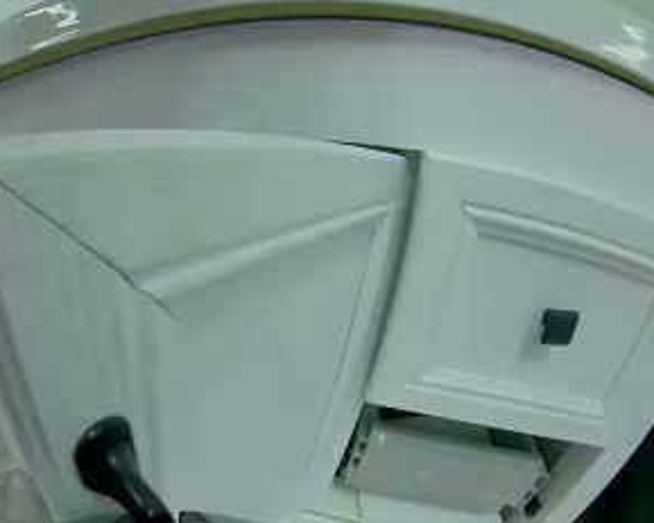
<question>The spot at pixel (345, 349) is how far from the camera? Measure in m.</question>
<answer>0.320 m</answer>
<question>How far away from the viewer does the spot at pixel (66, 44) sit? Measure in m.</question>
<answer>0.227 m</answer>
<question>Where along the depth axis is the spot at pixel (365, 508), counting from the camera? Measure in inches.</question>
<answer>16.8 in</answer>
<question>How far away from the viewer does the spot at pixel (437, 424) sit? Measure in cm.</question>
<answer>40.0 cm</answer>
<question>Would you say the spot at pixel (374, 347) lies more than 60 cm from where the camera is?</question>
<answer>No</answer>
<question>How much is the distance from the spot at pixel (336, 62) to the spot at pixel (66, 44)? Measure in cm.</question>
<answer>22.0 cm</answer>
